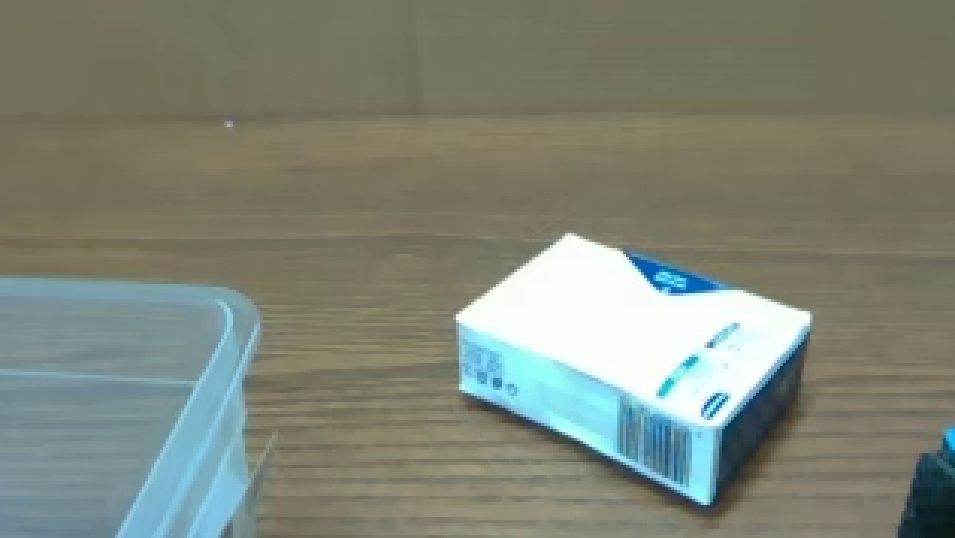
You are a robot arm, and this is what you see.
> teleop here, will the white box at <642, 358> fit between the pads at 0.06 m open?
no
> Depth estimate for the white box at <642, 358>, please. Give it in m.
0.343 m from the camera.
